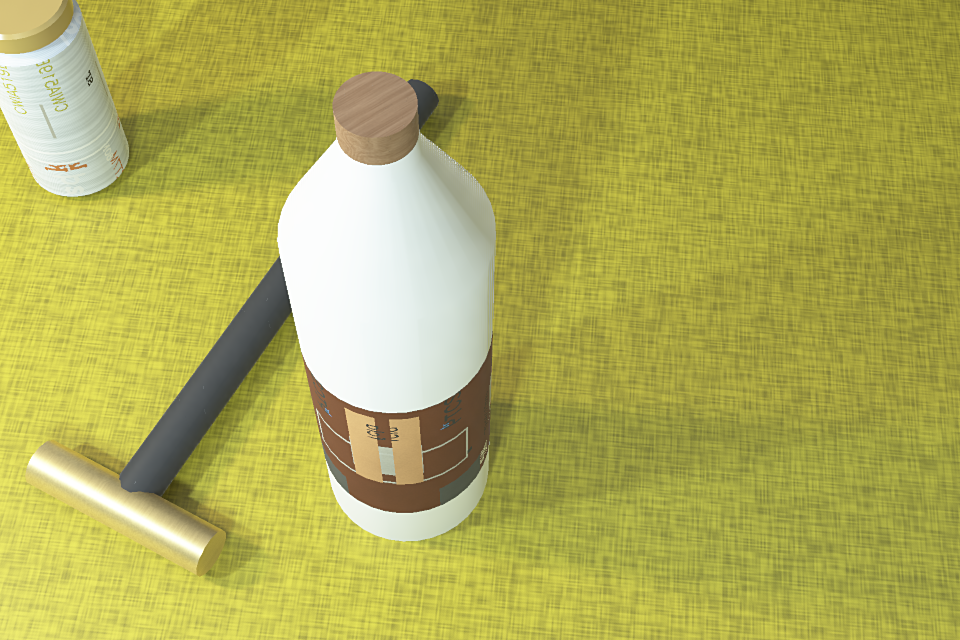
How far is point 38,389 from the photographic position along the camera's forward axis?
0.759m

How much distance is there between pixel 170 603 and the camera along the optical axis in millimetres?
696

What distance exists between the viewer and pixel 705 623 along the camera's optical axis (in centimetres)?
69.3

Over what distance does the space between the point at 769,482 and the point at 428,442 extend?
22.2cm

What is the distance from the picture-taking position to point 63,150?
781 mm

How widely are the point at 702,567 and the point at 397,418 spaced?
0.711 ft

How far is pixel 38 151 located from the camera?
0.783 m

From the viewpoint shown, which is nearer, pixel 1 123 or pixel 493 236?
pixel 493 236

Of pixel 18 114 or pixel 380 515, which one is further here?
pixel 18 114

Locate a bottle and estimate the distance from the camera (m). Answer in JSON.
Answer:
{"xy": [394, 314], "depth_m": 0.512}

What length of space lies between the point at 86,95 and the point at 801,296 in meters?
0.434

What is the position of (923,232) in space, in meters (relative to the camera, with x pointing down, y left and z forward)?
(-0.054, -0.273, 0.819)

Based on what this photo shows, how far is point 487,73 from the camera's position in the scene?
880mm

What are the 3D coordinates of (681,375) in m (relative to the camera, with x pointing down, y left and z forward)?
(0.032, -0.116, 0.767)

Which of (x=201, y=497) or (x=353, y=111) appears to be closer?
(x=353, y=111)

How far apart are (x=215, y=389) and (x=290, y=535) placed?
0.091 meters

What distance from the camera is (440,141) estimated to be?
85.1cm

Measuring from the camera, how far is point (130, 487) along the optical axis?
702 millimetres
